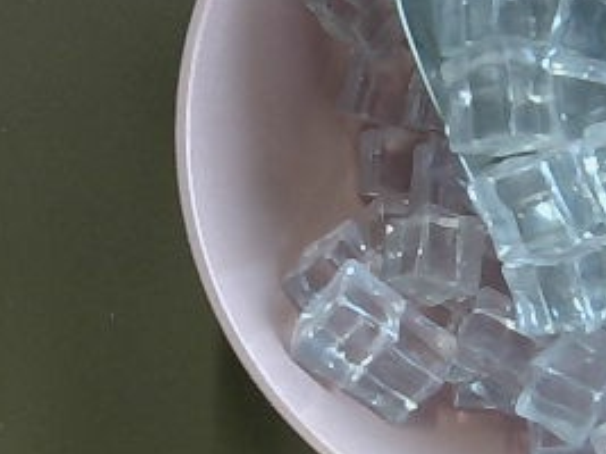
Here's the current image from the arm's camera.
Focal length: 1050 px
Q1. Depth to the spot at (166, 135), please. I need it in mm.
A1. about 354 mm

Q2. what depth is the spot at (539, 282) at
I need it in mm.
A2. about 260 mm

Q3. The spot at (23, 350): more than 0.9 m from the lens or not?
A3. nope

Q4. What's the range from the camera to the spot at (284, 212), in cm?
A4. about 30.8 cm

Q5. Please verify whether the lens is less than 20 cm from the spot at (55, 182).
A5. nope

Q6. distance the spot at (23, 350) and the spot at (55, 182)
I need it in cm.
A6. about 5.8 cm

